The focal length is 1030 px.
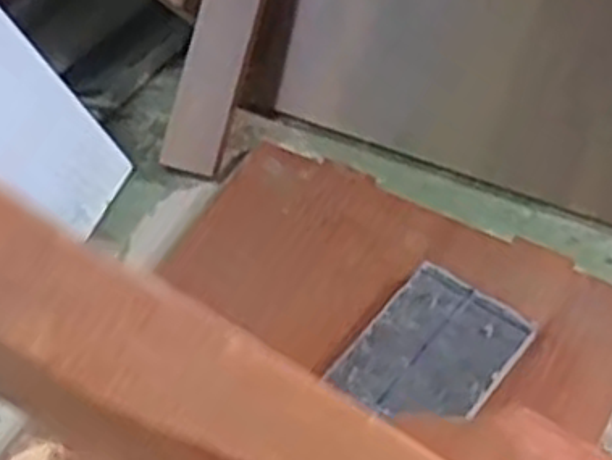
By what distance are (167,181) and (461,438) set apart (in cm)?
56.3

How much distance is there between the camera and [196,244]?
0.841 metres

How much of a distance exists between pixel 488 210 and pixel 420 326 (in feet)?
0.502

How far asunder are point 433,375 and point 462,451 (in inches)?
14.75

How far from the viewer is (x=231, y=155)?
0.879 m

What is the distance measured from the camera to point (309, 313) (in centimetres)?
80.7

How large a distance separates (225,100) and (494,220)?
0.256 meters

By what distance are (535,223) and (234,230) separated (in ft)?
0.796

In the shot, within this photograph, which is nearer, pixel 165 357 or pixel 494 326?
pixel 165 357

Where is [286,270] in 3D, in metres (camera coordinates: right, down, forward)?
(-0.016, 0.032, 0.812)

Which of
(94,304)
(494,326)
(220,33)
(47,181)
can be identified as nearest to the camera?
(94,304)

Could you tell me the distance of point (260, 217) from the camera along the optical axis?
834mm

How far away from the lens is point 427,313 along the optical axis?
0.750 m

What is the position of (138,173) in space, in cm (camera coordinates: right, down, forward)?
(-14.5, -4.9, 87.9)

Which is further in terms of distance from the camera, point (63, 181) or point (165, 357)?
point (63, 181)

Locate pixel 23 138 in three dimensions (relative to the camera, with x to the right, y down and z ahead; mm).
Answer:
(-221, -72, 795)

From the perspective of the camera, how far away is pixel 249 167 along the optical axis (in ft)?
2.839

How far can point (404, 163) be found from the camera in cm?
87.6

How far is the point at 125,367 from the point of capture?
0.935ft

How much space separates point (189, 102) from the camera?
2.946ft

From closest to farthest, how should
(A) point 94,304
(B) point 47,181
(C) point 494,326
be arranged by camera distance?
(A) point 94,304
(C) point 494,326
(B) point 47,181

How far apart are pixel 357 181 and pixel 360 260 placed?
2.73 inches

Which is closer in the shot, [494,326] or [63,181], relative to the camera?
[494,326]
